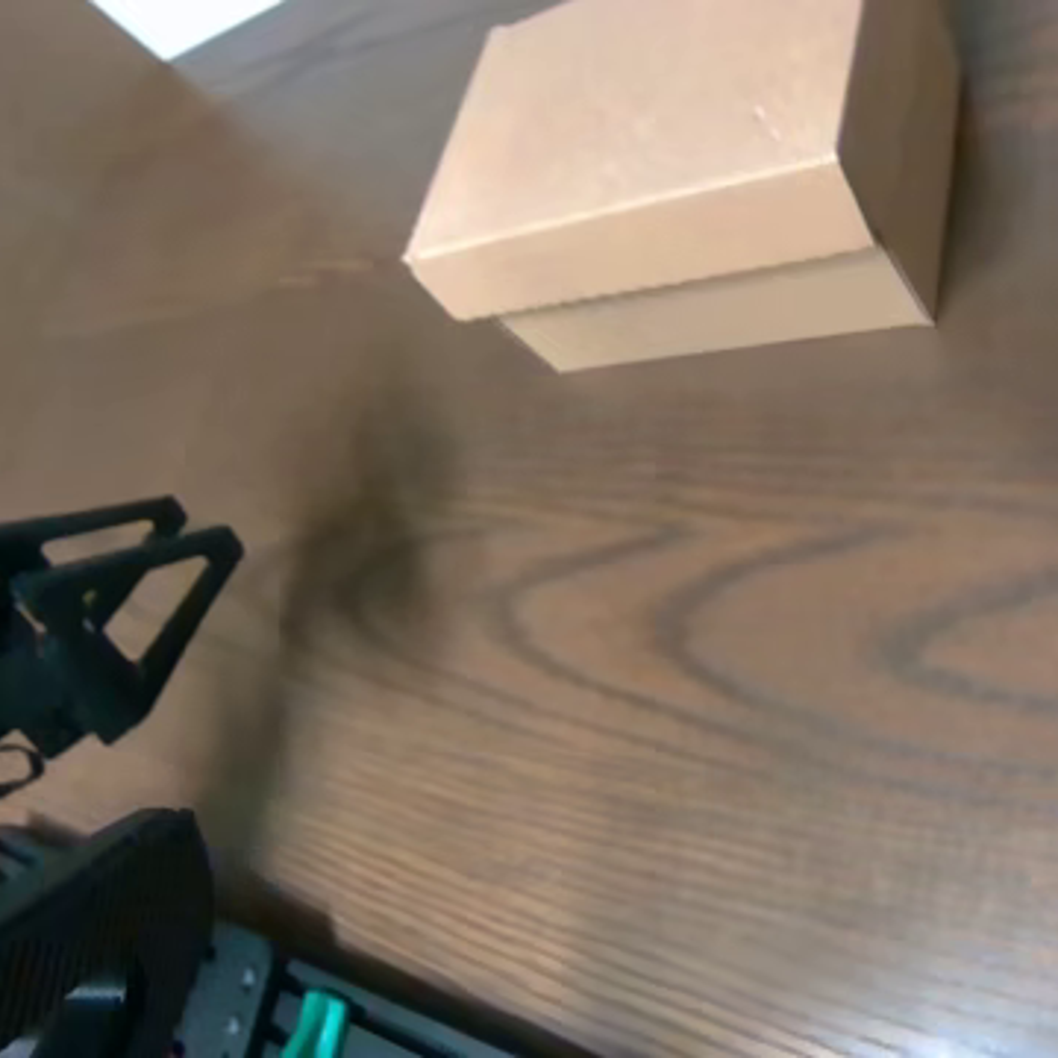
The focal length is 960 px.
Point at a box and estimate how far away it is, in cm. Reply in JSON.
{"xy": [692, 189], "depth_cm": 32.4}
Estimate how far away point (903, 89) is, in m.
0.347
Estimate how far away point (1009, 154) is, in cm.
38.9
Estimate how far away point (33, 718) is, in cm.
34.5
